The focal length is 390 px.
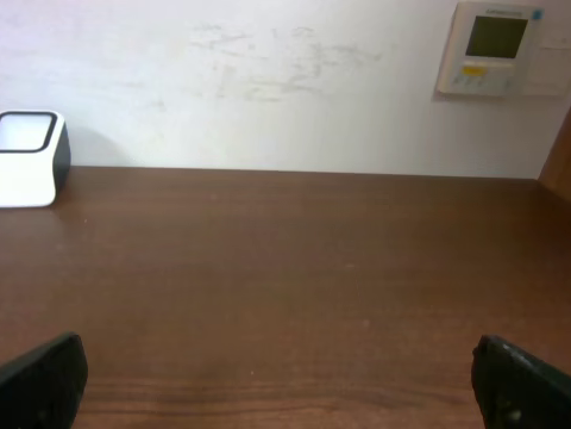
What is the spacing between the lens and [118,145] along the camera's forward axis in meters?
0.59

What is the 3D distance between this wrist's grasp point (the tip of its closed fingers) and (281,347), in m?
0.23

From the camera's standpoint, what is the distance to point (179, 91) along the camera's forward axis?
1.847ft

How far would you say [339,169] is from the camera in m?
0.66

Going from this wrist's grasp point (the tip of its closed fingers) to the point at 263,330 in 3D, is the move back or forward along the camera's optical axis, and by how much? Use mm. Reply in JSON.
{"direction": "forward", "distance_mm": 234}

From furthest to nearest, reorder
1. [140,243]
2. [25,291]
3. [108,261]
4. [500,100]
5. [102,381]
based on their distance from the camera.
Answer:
[500,100] > [140,243] > [108,261] > [25,291] > [102,381]

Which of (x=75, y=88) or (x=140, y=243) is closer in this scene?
(x=140, y=243)

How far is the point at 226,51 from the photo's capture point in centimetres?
54.7

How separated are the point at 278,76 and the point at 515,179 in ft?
1.57

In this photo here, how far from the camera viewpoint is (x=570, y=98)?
0.66 meters

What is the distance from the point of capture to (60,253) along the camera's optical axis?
396mm

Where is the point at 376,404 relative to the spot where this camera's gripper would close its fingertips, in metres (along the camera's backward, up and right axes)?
(-0.183, -0.102, 0.068)

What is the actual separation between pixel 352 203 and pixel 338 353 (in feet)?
0.94

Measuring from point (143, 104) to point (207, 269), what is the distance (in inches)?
12.11

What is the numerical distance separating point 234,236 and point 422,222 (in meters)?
0.26

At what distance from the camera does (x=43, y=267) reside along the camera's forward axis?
37.5cm

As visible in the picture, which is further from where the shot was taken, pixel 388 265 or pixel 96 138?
pixel 96 138

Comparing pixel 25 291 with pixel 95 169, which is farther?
pixel 95 169

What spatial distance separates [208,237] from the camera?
450 mm

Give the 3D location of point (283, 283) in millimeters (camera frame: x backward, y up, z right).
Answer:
(-389, -69, -2)

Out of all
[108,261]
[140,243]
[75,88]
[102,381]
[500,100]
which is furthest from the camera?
[500,100]

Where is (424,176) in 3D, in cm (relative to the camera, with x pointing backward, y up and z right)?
(-68.7, 6.6, 24.4)

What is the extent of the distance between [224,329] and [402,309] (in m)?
0.17

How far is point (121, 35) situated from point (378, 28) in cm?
36.2

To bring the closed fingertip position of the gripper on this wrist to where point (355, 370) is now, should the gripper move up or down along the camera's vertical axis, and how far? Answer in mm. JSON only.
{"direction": "down", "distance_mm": 87}

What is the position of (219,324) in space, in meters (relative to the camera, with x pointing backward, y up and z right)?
(-0.331, -0.095, -0.057)

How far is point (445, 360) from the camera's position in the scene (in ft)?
1.05
